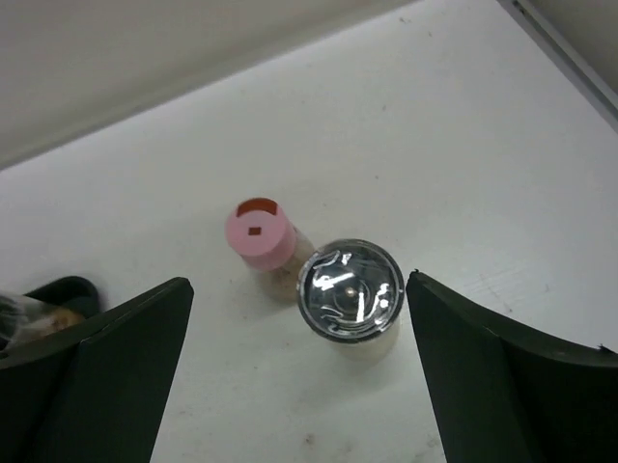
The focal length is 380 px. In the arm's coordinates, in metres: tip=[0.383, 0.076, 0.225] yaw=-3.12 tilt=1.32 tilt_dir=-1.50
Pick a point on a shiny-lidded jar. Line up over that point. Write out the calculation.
Shiny-lidded jar: pixel (350, 289)
Going straight down, the gripper lands at: (330, 325)
Error right in the image ≈ 0.012 m
Error up in the image ≈ 0.020 m
Image right, in the arm's axes = (cos(yaw), sin(yaw)) = (cos(-3.12), sin(-3.12)) = (-1.000, -0.022)
Image up, in the arm's axes = (-sin(yaw), cos(yaw)) = (0.022, -1.000)
Move = error right * image right + error up * image up = 0.012 * (-1.000, -0.022) + 0.020 * (0.022, -1.000) = (-0.012, -0.020) m
Target = tip + move = (0.383, 0.076) + (-0.012, -0.020) = (0.371, 0.056) m
Length of the move = sqrt((-0.012)^2 + (-0.020)^2) = 0.023 m
Lined up already (within 0.02 m)? 0.023 >= 0.02, so no
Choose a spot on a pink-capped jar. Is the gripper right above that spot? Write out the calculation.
Pink-capped jar: pixel (259, 233)
Going straight down, the gripper lands at: (330, 325)
Error right in the image ≈ -0.052 m
Error up in the image ≈ 0.071 m
Image right, in the arm's axes = (cos(yaw), sin(yaw)) = (cos(-3.12), sin(-3.12)) = (-1.000, -0.022)
Image up, in the arm's axes = (-sin(yaw), cos(yaw)) = (0.022, -1.000)
Move = error right * image right + error up * image up = -0.052 * (-1.000, -0.022) + 0.071 * (0.022, -1.000) = (0.054, -0.070) m
Target = tip + move = (0.383, 0.076) + (0.054, -0.070) = (0.437, 0.006) m
Length of the move = sqrt(0.054^2 + (-0.070)^2) = 0.088 m
Lined up (within 0.02 m)? 0.088 >= 0.02, so no
